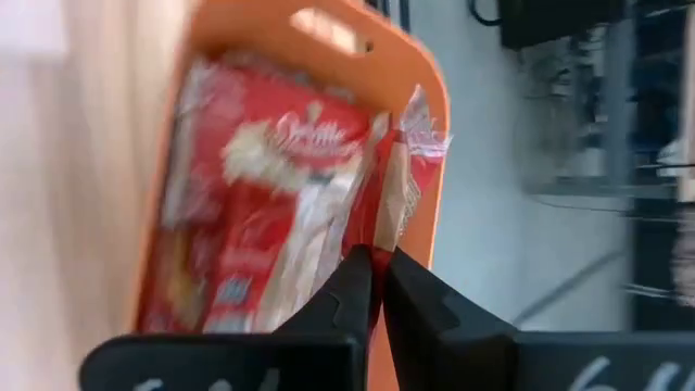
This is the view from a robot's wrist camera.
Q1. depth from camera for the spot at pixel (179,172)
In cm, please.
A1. approximately 20.9 cm

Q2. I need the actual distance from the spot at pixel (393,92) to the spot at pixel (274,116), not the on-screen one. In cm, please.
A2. approximately 10.1 cm

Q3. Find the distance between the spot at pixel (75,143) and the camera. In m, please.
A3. approximately 0.217 m

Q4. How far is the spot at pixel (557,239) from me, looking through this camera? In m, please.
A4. approximately 2.640 m

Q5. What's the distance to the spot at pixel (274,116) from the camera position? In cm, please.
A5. approximately 23.8 cm

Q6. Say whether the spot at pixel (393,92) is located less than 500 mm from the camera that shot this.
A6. yep

